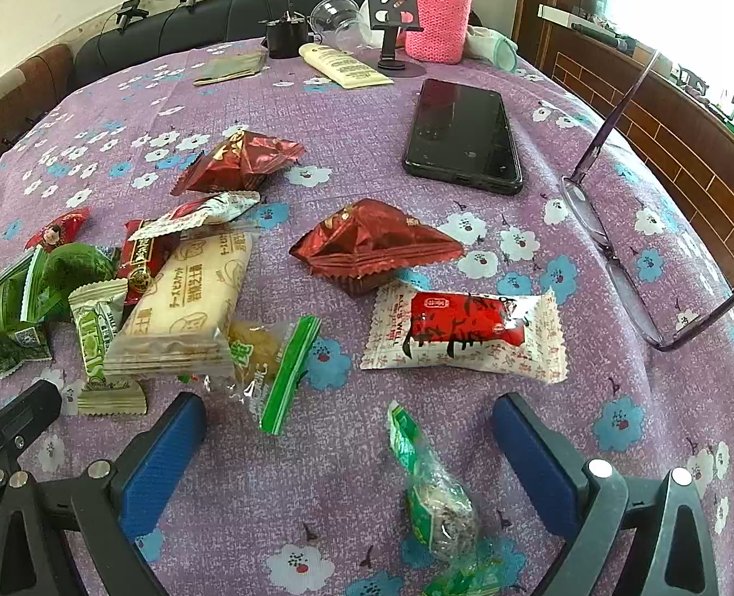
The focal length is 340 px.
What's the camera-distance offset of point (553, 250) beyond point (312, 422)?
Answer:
About 4.6cm.
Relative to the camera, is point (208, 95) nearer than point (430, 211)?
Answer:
No.
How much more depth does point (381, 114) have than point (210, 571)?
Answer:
About 16.7cm.
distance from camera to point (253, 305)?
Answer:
About 13.6cm.
